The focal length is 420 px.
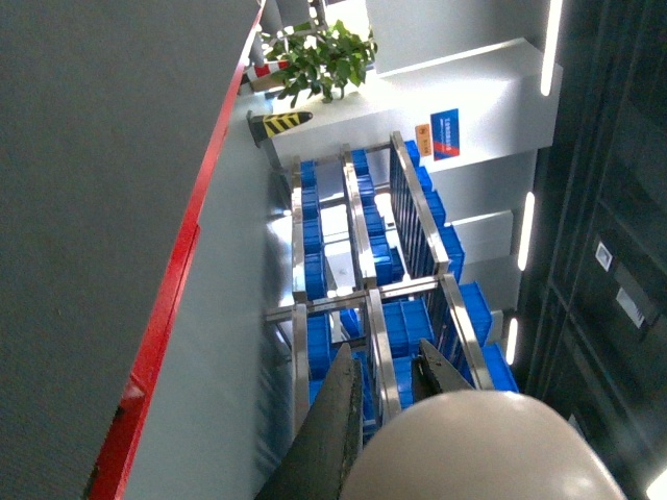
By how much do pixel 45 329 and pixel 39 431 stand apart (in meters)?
0.058

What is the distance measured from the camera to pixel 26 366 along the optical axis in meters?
0.233

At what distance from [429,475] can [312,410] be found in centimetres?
3.5

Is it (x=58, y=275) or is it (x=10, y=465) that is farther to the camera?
(x=58, y=275)

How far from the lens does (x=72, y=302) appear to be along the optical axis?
0.276m

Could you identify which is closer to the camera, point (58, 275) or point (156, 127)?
point (58, 275)

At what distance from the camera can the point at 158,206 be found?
1.365 ft

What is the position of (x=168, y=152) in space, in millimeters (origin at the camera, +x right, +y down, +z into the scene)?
(-195, -119, 465)

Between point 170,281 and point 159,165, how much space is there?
0.405 feet

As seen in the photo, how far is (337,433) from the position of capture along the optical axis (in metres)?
0.079

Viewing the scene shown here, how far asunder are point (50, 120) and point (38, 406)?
0.194m

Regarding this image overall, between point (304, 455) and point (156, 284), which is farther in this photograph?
point (156, 284)

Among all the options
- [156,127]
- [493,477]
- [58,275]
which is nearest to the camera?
[493,477]

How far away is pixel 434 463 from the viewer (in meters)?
0.069

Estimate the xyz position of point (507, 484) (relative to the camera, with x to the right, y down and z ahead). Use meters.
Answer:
(0.025, 0.034, 0.064)

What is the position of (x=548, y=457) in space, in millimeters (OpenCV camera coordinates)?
(32, 32, 66)

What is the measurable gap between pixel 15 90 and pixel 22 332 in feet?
0.521

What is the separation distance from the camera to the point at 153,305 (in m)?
0.365

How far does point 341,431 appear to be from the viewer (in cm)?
7.9

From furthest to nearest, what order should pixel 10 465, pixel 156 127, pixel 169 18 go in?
pixel 169 18, pixel 156 127, pixel 10 465

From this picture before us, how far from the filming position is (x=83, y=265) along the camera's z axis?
29.5 centimetres

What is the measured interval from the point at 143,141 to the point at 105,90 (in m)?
0.058

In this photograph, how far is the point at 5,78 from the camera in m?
0.265
